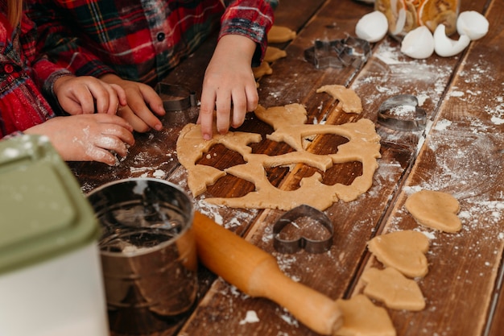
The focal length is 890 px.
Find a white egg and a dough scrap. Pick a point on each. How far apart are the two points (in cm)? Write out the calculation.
White egg: at (448, 43), depth ≈ 131.0 cm
Dough scrap: at (293, 138), depth ≈ 111.6 cm
Gap across the image ≈ 27.8 cm
Depth gap = 131.0 - 111.6 = 19.4 cm
Total distance = √(gap across the image² + depth gap²) = √(27.8² + 19.4²) = 33.9 cm
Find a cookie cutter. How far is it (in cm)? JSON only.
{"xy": [338, 53], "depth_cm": 131.5}
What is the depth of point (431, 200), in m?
1.00
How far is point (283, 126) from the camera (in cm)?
113.8
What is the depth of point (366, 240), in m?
0.96
